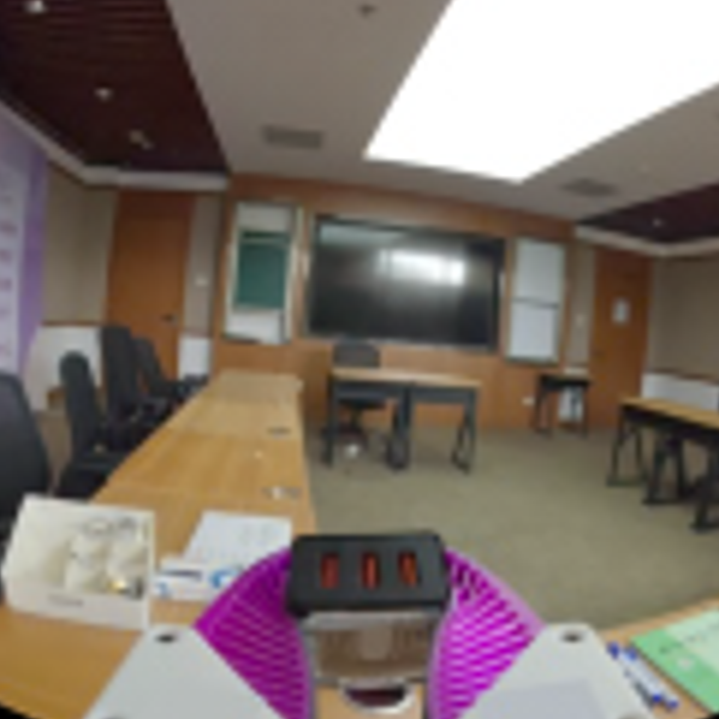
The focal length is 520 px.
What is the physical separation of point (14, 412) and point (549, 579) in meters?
2.391

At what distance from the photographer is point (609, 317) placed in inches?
252.35

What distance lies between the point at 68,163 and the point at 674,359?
777.6cm

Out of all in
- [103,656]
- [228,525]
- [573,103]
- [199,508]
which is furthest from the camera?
[573,103]

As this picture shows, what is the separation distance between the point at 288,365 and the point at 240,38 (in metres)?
3.808

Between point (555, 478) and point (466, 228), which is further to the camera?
point (466, 228)

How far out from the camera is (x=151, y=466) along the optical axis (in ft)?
4.137

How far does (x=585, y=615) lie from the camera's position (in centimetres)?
190.9

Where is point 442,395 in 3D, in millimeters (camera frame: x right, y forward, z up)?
(650, 4035, -280)

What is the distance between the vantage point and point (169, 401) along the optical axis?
2463 mm

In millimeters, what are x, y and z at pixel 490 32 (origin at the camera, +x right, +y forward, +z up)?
(634, 2120, 1592)

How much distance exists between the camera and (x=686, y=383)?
5.842 meters

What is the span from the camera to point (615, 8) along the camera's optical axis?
5.401ft

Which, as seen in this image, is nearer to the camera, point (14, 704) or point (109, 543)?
point (14, 704)

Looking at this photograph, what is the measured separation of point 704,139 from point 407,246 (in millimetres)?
3578

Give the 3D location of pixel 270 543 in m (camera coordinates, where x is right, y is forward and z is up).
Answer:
(-0.163, 0.900, -0.336)

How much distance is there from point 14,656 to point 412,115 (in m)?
3.698

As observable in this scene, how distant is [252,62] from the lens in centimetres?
269.9

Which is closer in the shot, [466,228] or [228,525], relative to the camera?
[228,525]

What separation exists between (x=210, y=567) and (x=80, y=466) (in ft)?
4.293

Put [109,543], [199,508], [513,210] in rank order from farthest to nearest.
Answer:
1. [513,210]
2. [199,508]
3. [109,543]

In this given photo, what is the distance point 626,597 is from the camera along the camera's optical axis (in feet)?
6.688

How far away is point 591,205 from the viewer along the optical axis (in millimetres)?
5115
